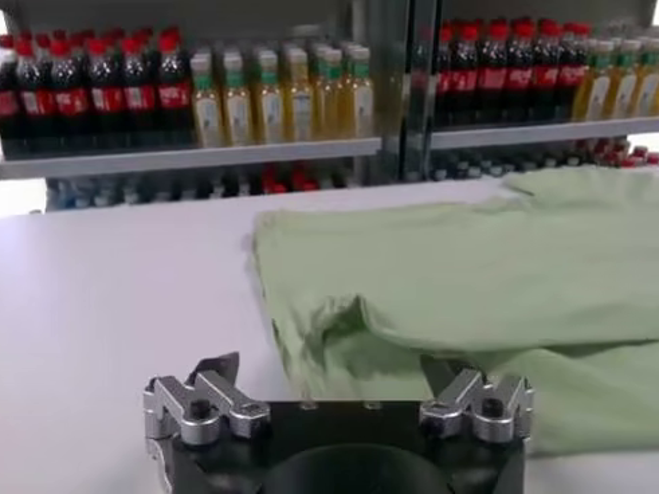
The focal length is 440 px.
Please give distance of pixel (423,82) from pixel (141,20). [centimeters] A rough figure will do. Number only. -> 76
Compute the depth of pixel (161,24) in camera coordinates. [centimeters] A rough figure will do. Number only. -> 116
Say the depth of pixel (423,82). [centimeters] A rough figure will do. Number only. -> 95
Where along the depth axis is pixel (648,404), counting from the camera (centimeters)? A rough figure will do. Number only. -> 25
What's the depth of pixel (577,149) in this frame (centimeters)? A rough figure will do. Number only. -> 142
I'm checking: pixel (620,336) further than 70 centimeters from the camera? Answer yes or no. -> No.
